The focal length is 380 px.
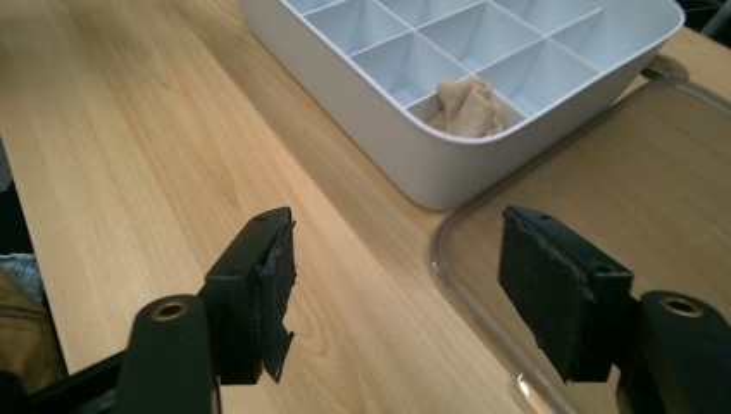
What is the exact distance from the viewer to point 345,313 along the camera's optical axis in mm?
223

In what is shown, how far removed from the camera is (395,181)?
0.262 meters

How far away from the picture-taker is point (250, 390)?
0.654 feet

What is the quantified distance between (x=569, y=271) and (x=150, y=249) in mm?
247

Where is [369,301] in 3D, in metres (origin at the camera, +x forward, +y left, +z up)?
(0.227, -0.003, -0.057)

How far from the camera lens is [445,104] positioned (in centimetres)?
24.1

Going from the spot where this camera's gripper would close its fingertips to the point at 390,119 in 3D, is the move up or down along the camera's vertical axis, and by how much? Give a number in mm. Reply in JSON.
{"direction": "up", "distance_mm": 56}

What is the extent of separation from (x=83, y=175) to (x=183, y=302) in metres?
0.271

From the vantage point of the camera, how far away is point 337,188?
27.0 centimetres

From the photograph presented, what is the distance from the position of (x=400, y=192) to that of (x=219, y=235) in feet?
0.417

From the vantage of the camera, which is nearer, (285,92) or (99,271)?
(99,271)

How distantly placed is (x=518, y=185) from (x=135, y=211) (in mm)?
272

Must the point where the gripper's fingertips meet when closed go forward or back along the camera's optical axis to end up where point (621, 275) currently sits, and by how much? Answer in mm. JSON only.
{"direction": "back", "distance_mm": 48}

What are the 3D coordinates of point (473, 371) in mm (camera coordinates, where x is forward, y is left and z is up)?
(207, -60, -91)

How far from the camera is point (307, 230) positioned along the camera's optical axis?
252 mm

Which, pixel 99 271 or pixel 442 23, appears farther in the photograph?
pixel 442 23

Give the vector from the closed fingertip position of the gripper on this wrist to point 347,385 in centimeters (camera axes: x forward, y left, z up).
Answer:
(9.0, 1.8, -9.0)

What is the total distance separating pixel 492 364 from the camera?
0.685 ft

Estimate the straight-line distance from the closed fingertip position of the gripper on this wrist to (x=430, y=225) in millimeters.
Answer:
148

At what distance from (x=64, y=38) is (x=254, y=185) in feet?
0.876

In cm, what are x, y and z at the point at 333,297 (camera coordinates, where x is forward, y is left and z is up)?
(22.8, 1.9, -5.5)

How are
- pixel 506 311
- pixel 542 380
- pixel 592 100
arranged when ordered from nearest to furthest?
pixel 542 380, pixel 506 311, pixel 592 100

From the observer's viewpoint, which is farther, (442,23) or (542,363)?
(442,23)

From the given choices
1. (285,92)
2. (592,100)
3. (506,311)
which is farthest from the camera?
(285,92)

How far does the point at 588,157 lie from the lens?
0.950ft

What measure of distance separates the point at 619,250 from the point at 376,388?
0.183 m

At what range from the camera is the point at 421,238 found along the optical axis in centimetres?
25.0
